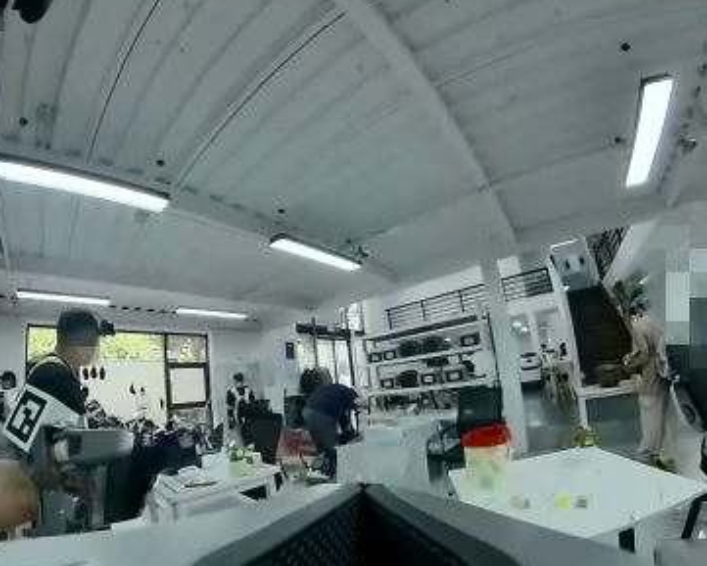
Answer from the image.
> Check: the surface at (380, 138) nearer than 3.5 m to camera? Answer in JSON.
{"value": true}
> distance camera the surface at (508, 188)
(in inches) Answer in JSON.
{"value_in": 112.5}
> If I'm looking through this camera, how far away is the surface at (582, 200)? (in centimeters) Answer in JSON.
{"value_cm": 300.5}
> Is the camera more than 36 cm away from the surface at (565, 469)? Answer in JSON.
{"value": true}
